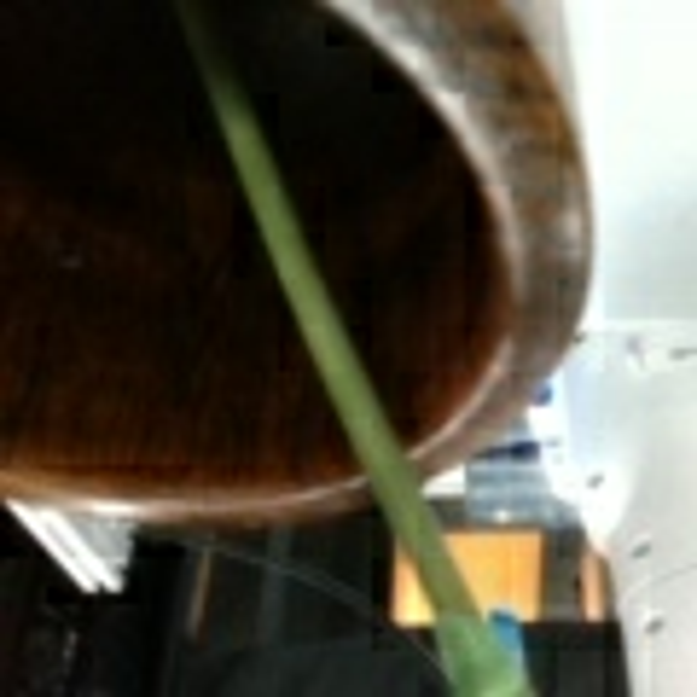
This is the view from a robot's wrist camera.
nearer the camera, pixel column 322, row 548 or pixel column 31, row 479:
pixel column 31, row 479
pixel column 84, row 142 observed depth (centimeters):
14.4
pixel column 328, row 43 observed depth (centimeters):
14.7
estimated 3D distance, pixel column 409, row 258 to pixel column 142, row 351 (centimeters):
4.1
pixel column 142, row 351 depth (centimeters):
12.6
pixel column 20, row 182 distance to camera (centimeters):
13.0
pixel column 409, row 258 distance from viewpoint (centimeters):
11.7
